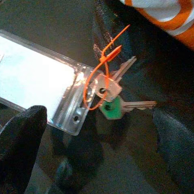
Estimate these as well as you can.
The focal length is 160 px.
As far as I can tell, the point at (x=13, y=32) is six inches from the camera.
The point at (x=30, y=51) has a depth from the camera of six inches.
From the lens, the point at (x=101, y=108) is about six inches away.
The point at (x=101, y=108) and the point at (x=147, y=70) sit about two inches from each other.
The point at (x=16, y=55) lies at a distance from the point at (x=14, y=9) of about two inches.
